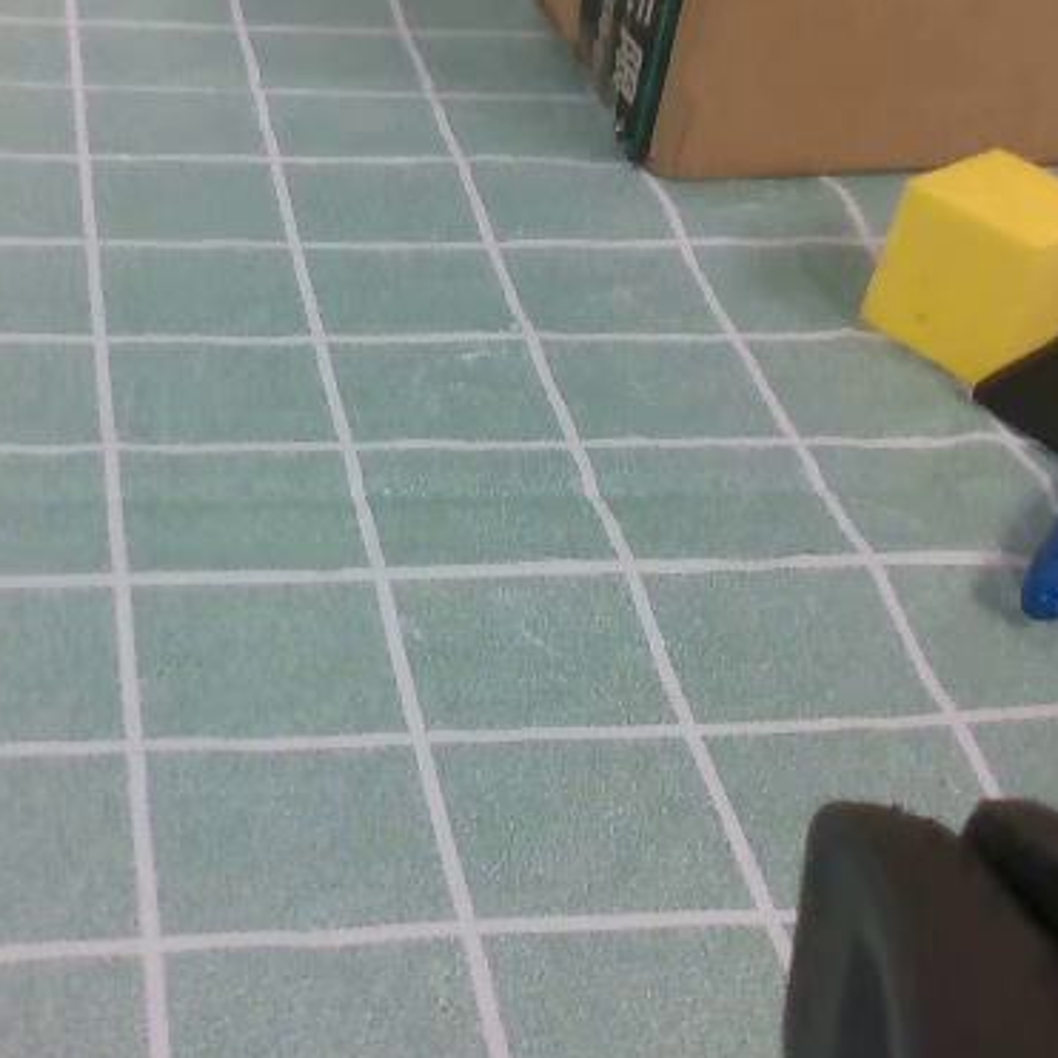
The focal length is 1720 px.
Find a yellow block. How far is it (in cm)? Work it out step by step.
Location: (993, 240)
Opposite edges: (926, 355), (1037, 169)
Span in pixels = sqrt((1037 - 926)**2 + (355 - 169)**2) = 217 px
Physical span ~ 4.8 cm
Distance = focal length * physical span / span in pixels = 1720 * 4.8 / 217 = 38.0 cm
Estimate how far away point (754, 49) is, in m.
0.432
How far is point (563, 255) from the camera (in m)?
0.434
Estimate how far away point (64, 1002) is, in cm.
25.6
